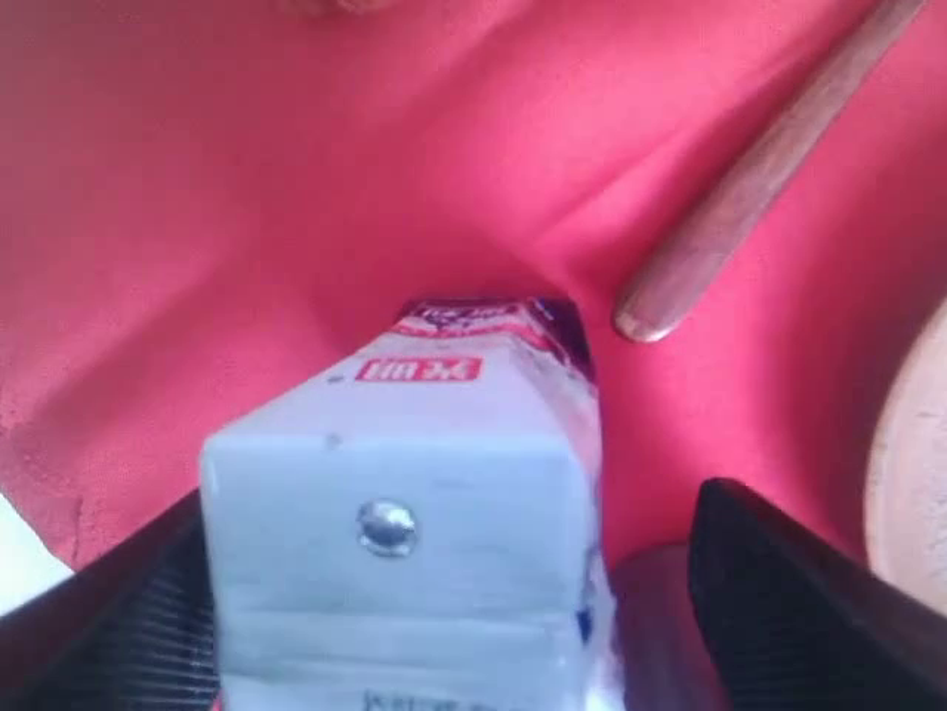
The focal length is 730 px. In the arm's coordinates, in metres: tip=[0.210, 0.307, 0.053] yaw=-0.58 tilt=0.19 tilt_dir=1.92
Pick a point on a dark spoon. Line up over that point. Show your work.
Dark spoon: pixel (755, 194)
Where the gripper would land: (479, 530)
Error right in the picture ≈ 0.052 m
Error up in the picture ≈ 0.052 m
Picture right, in the arm's axes = (cos(yaw), sin(yaw)) = (cos(-0.58), sin(-0.58)) = (0.836, -0.548)
Picture up, in the arm's axes = (-sin(yaw), cos(yaw)) = (0.548, 0.836)
Move = error right × picture right + error up × picture up = 0.052 × (0.836, -0.548) + 0.052 × (0.548, 0.836) = (0.072, 0.015) m
New position = tip + move = (0.210, 0.307) + (0.072, 0.015) = (0.282, 0.322) m
Distance to move = √(0.072² + 0.015²) = 0.074 m
Lined up already (within 0.02 m)? 0.074 ≥ 0.02, so no
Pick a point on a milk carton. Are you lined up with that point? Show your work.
Milk carton: pixel (431, 505)
Where the gripper would land: (479, 530)
Error right in the picture ≈ -0.002 m
Error up in the picture ≈ 0.023 m
Picture right, in the arm's axes = (cos(yaw), sin(yaw)) = (cos(-0.58), sin(-0.58)) = (0.836, -0.548)
Picture up, in the arm's axes = (-sin(yaw), cos(yaw)) = (0.548, 0.836)
Move = error right × picture right + error up × picture up = -0.002 × (0.836, -0.548) + 0.023 × (0.548, 0.836) = (0.011, 0.020) m
New position = tip + move = (0.210, 0.307) + (0.011, 0.020) = (0.221, 0.327) m
Distance to move = √(0.011² + 0.020²) = 0.023 m
Lined up (within 0.02 m)? 0.023 ≥ 0.02, so no
